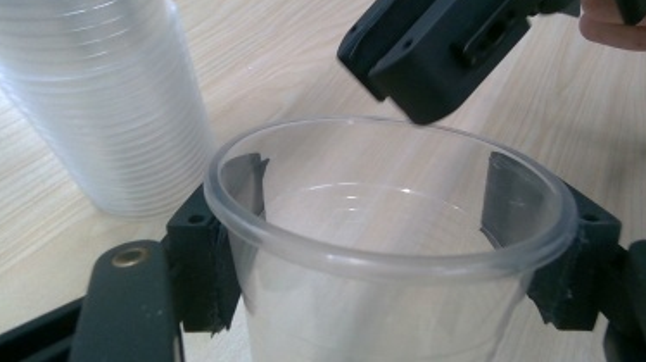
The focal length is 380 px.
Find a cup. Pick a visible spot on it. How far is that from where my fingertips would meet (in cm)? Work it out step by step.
Where the fingertips would meet: pixel (370, 180), depth ~ 11.4 cm
Cup: pixel (344, 293), depth ~ 6.1 cm
Forward = object depth - fingertip depth = 6.1 - 11.4 = -5.3 cm
Right of the fingertips ~ -0.9 cm
Down from the fingertips ~ 1.5 cm
Distance = sqrt(forward**2 + right**2 + down**2) = sqrt((-5.3)**2 + (-0.9)**2 + 1.5**2) = 5.6 cm
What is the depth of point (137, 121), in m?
0.15
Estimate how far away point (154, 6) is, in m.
0.14
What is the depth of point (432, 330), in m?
0.06
